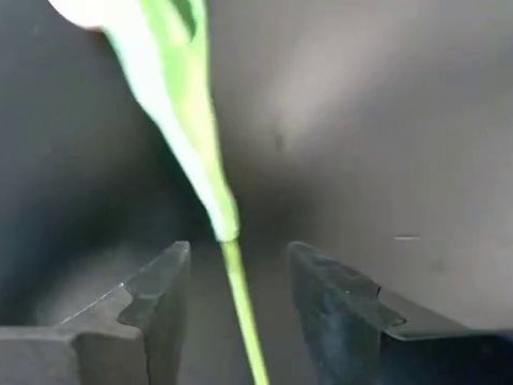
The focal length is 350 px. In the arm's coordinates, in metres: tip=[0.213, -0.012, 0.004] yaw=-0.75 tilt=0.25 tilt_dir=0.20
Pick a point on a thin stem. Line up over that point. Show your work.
Thin stem: at (241, 310)
Going straight down, the gripper lands at: (230, 241)
Error right in the image ~ 0.004 m
Error up in the image ~ -0.028 m
Image right, in the arm's axes = (cos(yaw), sin(yaw)) = (cos(-0.75), sin(-0.75)) = (0.732, -0.682)
Image up, in the arm's axes = (-sin(yaw), cos(yaw)) = (0.682, 0.732)
Move = error right * image right + error up * image up = 0.004 * (0.732, -0.682) + (-0.028) * (0.682, 0.732) = (-0.016, -0.023) m
Target = tip + move = (0.213, -0.012) + (-0.016, -0.023) = (0.197, -0.035) m
Length of the move = sqrt((-0.016)**2 + (-0.023)**2) = 0.028 m
Lined up to begin with (within 0.02 m)? 0.028 >= 0.02, so no
